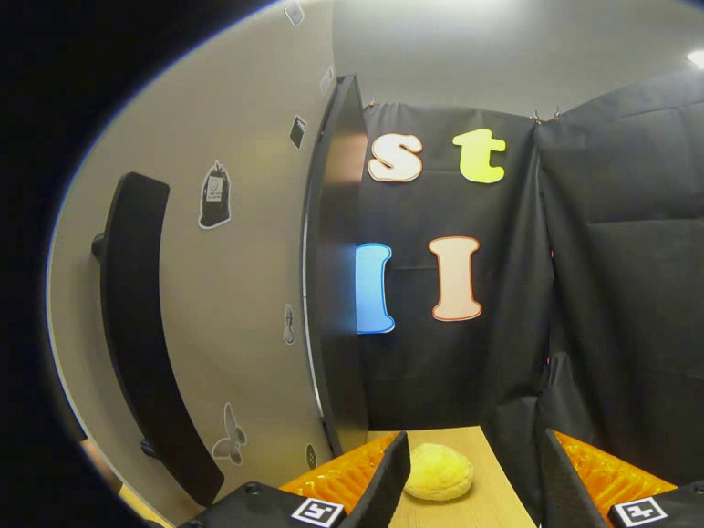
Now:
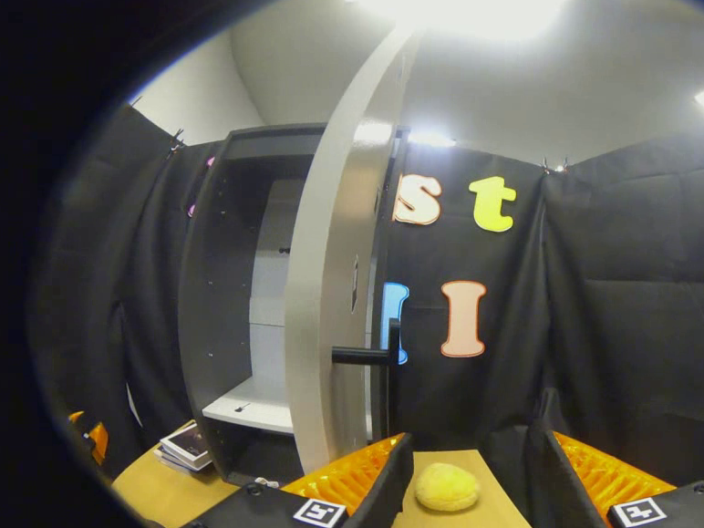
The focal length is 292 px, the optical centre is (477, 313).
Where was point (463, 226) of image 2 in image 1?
[449, 180]
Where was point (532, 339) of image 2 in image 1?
[534, 298]
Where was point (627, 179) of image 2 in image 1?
[623, 116]
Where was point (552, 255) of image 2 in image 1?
[550, 204]
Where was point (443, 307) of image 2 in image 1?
[431, 266]
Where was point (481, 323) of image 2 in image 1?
[475, 281]
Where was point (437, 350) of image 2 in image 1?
[428, 314]
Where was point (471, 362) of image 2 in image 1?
[467, 326]
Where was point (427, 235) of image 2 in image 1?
[408, 192]
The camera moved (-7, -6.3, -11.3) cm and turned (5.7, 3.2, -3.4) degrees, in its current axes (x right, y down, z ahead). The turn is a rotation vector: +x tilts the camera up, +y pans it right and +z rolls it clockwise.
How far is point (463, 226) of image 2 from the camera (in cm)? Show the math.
In image 1: (449, 180)
Lens distortion: too large to triangulate
Depth ≈ 106.9 cm
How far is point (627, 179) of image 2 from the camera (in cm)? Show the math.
In image 1: (623, 116)
Lens distortion: too large to triangulate
Depth ≈ 79.2 cm
